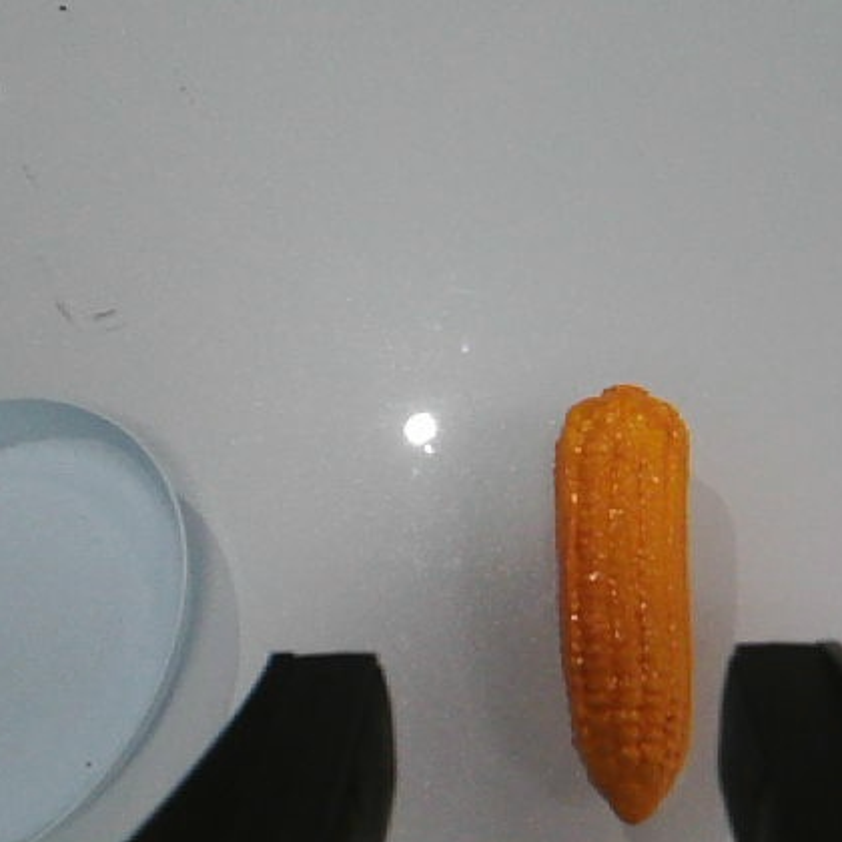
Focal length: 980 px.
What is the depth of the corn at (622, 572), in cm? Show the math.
Physical size ≈ 13.8 cm
Edges: (619, 385), (628, 820)
Size in pixels = √((628 - 619)² + (820 - 385)²) = 435 px
Distance from the camera = focal length × physical size / size in pixels = 980 × 13.8 / 435 = 31.1 cm
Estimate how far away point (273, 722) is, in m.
0.098
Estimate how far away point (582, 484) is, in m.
0.319
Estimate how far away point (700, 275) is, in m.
0.396
